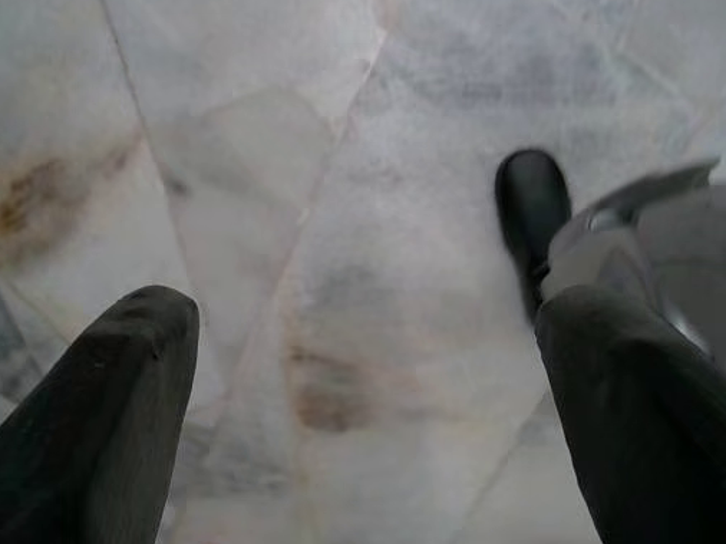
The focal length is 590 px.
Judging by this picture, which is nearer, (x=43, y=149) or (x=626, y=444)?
(x=626, y=444)

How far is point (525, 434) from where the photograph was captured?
0.651 meters

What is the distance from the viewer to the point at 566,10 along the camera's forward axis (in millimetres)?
555

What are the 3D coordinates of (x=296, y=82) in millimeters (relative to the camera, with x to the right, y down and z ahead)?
(-68, -191, 588)

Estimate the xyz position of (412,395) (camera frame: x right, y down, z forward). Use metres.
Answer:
(0.054, 0.138, 0.651)

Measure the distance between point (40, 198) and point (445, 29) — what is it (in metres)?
0.476

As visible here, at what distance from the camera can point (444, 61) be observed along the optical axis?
57.3cm

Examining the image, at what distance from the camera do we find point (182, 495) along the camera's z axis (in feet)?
2.291

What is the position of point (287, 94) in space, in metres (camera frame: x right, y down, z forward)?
(-0.077, -0.181, 0.591)

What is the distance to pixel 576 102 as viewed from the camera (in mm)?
572

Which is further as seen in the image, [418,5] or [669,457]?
[418,5]

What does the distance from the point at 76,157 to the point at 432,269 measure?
409 mm

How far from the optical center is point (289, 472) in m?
0.681

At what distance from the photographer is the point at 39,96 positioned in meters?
0.616

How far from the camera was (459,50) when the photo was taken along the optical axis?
1.870 ft

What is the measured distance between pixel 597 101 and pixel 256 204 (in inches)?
13.92

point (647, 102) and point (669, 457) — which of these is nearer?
point (669, 457)

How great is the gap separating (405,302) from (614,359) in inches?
21.77

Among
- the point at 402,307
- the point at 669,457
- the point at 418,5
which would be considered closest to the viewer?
the point at 669,457

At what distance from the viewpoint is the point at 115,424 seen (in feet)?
0.205

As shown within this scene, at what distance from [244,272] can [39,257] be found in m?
0.248

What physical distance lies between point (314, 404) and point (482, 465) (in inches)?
7.94

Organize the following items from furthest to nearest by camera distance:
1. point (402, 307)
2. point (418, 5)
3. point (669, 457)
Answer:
point (402, 307)
point (418, 5)
point (669, 457)
